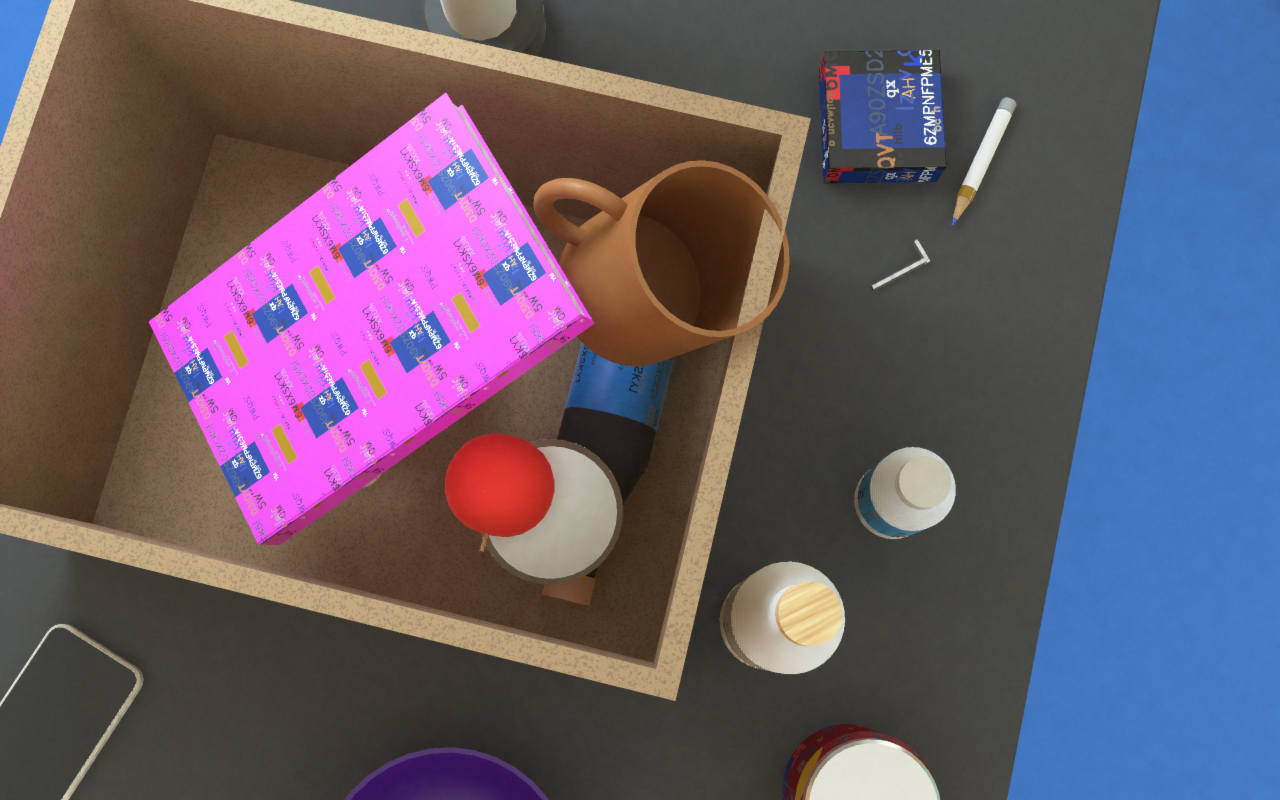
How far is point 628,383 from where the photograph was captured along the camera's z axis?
0.811 meters

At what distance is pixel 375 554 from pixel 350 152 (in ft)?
0.872

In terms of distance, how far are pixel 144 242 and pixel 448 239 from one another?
0.895ft

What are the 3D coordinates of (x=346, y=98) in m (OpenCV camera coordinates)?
(-0.173, -0.178, 0.775)

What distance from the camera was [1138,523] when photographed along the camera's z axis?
5.579 feet

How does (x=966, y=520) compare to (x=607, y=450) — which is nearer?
(x=607, y=450)

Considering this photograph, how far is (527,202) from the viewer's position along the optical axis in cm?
88.7

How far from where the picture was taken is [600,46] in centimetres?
91.9

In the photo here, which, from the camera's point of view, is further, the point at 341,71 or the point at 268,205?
the point at 268,205

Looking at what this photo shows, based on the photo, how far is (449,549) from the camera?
2.796ft

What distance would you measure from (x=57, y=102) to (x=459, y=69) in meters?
0.213

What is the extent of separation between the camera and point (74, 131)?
0.719 metres

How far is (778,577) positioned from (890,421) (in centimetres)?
21.6

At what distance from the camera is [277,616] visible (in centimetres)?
84.8

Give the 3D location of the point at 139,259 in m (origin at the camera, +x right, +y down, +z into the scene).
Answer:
(-0.317, -0.089, 0.834)

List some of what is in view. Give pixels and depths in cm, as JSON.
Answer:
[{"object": "box", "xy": [882, 116], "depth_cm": 87.5}, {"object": "bottle", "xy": [783, 618], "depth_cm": 61.8}]

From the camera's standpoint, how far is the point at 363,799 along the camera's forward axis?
2.601 feet

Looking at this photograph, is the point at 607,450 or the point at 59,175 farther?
the point at 607,450
